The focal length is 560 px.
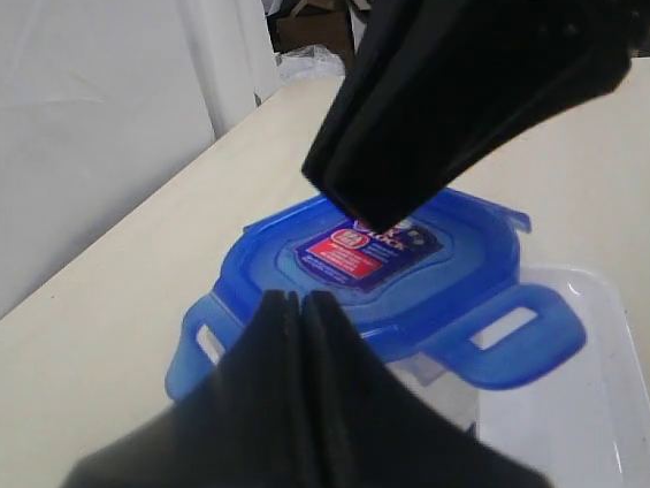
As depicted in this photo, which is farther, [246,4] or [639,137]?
[246,4]

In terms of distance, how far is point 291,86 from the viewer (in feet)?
3.303

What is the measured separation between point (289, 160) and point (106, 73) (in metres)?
0.235

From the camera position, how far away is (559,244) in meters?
0.464

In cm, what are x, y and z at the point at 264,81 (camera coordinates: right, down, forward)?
(-10.4, -27.8, 95.0)

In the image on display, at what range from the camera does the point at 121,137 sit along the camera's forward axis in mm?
651

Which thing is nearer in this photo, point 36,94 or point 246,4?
point 36,94

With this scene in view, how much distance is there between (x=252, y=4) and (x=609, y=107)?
542 millimetres

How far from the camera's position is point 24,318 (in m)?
0.490

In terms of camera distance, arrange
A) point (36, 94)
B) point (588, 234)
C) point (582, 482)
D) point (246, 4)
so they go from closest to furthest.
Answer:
point (582, 482), point (588, 234), point (36, 94), point (246, 4)

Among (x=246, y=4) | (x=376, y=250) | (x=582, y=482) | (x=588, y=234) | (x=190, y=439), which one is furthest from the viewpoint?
(x=246, y=4)

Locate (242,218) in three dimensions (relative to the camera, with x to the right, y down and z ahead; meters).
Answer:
(-0.087, -0.027, 0.590)

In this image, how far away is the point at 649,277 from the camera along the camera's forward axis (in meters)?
0.412

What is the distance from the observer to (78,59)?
23.04 inches

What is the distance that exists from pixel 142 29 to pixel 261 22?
0.944ft

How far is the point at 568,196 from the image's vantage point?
1.723 ft

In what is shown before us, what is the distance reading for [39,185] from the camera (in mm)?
544

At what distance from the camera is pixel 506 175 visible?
0.580m

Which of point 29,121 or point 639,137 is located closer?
point 29,121

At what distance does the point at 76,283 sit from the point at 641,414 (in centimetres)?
45.4

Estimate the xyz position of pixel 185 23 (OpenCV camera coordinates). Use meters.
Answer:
(-0.192, -0.303, 0.761)

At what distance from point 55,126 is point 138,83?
147 mm

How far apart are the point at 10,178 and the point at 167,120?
257mm
